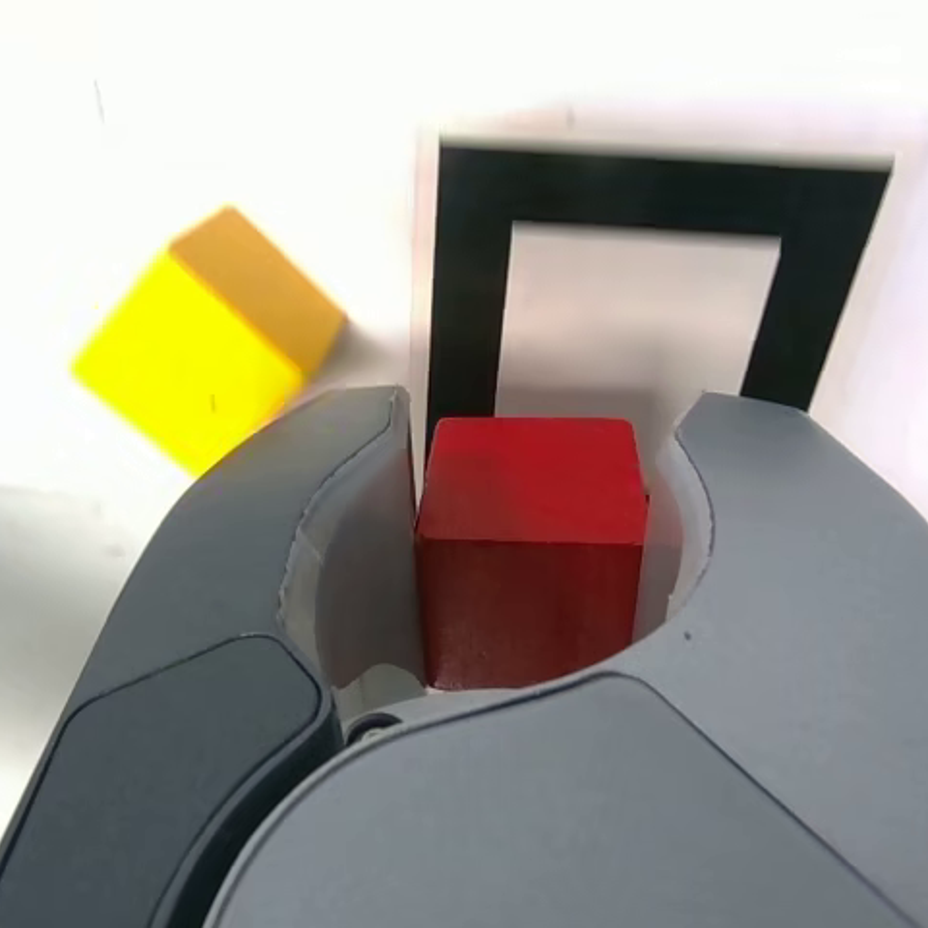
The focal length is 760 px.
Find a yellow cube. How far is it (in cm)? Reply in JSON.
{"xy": [221, 329], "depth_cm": 15.5}
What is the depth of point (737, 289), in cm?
17.7
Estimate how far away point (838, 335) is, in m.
0.180
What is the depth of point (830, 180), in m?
0.162
